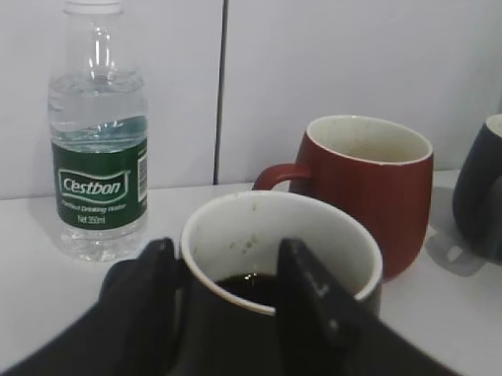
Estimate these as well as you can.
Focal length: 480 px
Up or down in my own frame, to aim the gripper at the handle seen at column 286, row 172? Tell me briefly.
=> The gripper should go down.
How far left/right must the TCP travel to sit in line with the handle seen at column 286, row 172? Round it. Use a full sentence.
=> For the fingers to line up with the handle seen at column 286, row 172, the hand should shift 4 cm to the right.
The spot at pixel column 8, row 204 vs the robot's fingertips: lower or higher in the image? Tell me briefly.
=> In the image, the spot at pixel column 8, row 204 appears higher than the robot's fingertips.
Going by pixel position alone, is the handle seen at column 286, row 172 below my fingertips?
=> No.
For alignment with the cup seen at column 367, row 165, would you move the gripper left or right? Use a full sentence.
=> With the gripper as reference, the cup seen at column 367, row 165 sits to the right.
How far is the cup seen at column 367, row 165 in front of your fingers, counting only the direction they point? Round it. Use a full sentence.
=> The cup seen at column 367, row 165 lies ahead of the gripper tips, along the gripper axis, by 15 cm.
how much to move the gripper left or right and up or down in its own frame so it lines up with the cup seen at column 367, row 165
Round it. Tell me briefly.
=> It's 8 cm to the right and 4 cm down.
